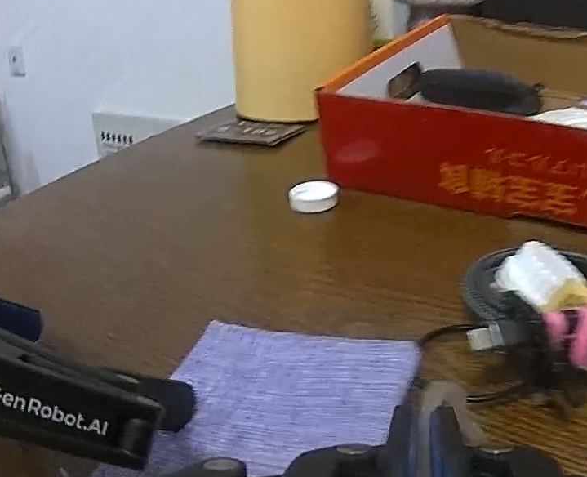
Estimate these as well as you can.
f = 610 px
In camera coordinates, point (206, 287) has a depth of 319 millimeters.
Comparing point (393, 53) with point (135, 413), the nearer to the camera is point (135, 413).
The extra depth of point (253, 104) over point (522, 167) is 250 millimeters.
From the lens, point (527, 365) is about 227 millimeters away.
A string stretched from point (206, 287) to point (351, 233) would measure 93 millimeters.
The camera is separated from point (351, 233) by 358 millimeters.
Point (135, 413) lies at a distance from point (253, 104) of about 449 millimeters.
